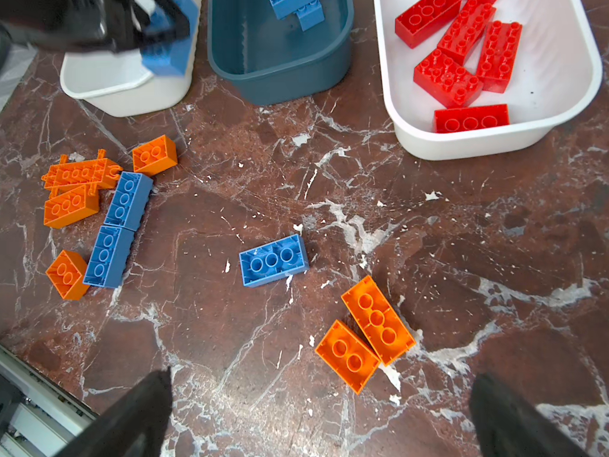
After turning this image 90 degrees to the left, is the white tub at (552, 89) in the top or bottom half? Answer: top
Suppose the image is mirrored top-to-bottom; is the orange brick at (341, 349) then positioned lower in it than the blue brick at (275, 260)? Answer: no
